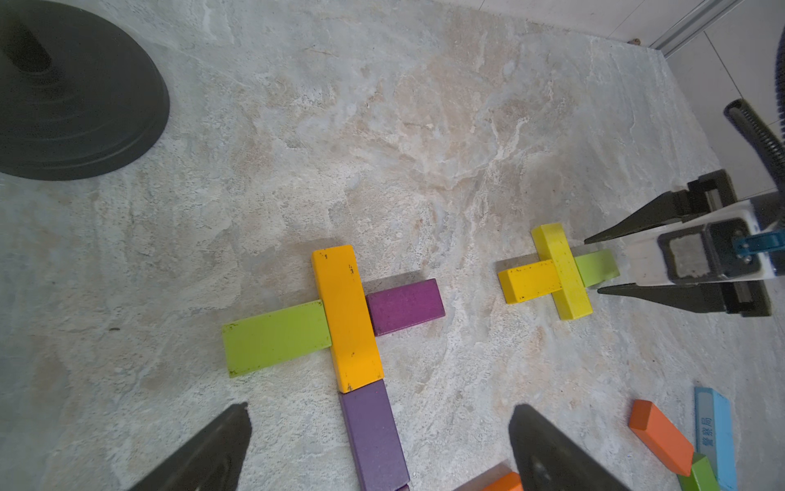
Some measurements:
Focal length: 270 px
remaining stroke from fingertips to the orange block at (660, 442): 8.7 cm.
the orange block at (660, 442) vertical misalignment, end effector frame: Down by 16.2 cm.
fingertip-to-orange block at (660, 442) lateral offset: Right by 25.3 cm.
